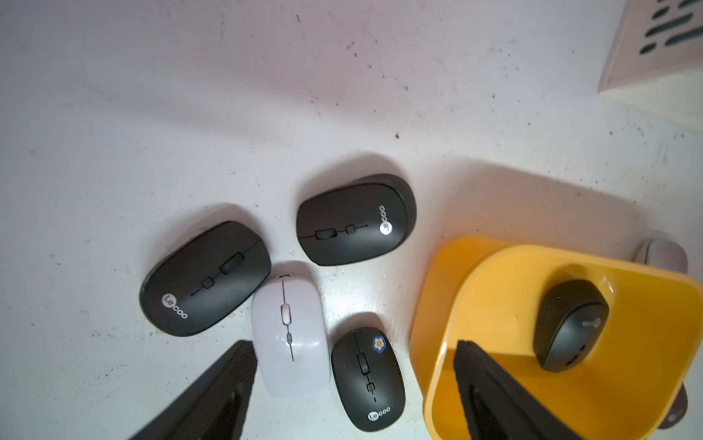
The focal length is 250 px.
Input: Could you work out how the black mouse @ 199,285 must move to reach the flower-sticker mouse @ 379,343, in terms of the camera's left/right, up/down and forward/back?
(A) left 131 millimeters, up 60 millimeters, forward 46 millimeters (B) right 131 millimeters, down 60 millimeters, forward 46 millimeters (C) left 131 millimeters, down 60 millimeters, forward 46 millimeters (D) right 131 millimeters, up 60 millimeters, forward 46 millimeters
Output: B
Input: In the image, does the yellow storage box @ 489,280 appear up or down from the white mouse @ 291,349?
(A) down (B) up
Output: B
Input: Would the black mouse @ 199,285 be too wide for fingers opened to 32 millimeters?
(A) No (B) Yes
Output: B
Input: camera fixed. does the yellow storage box @ 489,280 move left or right to get centred horizontally?
(A) left (B) right
Output: A
Input: The white mouse @ 291,349 is where the yellow storage box @ 489,280 has to end up. Which way does it move, left or right?
(A) right (B) left
Output: B
